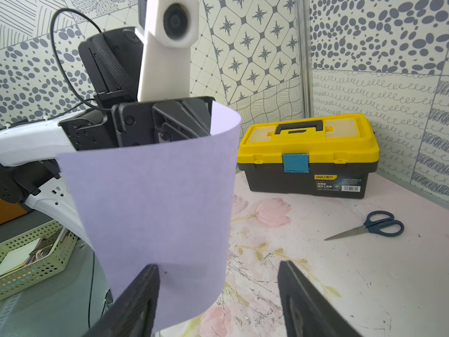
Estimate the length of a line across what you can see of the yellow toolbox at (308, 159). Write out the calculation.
Real size ~ 21.6 cm
Edges: (306, 193), (311, 118)
Size in the image = sqrt((311 - 306)**2 + (193 - 118)**2) = 75 px
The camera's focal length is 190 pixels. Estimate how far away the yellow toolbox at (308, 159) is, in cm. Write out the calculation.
Distance from the camera = focal length * real size / size in the image = 190 * 21.6 / 75 = 54.7 cm
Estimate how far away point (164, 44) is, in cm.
14.0
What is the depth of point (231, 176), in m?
0.090
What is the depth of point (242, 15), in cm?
61.6
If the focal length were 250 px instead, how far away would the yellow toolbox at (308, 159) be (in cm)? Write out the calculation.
Distance from the camera = focal length * real size / size in the image = 250 * 21.6 / 75 = 72.0 cm
